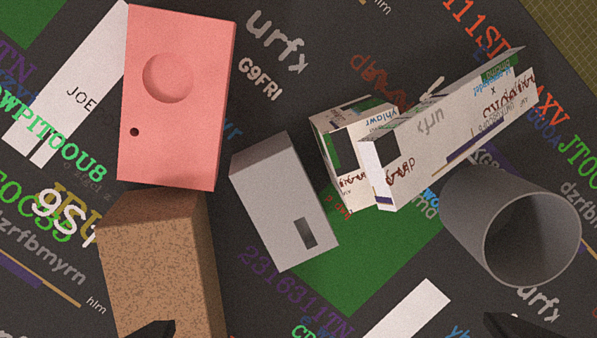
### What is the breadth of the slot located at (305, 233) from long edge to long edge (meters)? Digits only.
0.008

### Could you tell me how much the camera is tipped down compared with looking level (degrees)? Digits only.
74

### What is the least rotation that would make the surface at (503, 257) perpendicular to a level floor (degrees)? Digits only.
2

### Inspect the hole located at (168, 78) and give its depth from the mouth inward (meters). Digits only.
0.005

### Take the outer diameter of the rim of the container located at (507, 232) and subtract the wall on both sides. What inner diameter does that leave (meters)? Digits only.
0.063

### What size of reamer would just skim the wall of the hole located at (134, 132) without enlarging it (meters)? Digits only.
0.006

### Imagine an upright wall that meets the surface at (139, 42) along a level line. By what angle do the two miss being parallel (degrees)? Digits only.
90

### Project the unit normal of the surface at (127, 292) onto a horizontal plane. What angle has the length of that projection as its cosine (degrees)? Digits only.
90

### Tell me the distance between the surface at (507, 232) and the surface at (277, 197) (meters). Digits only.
0.192

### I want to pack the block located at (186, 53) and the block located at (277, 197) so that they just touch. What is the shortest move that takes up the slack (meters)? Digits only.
0.008

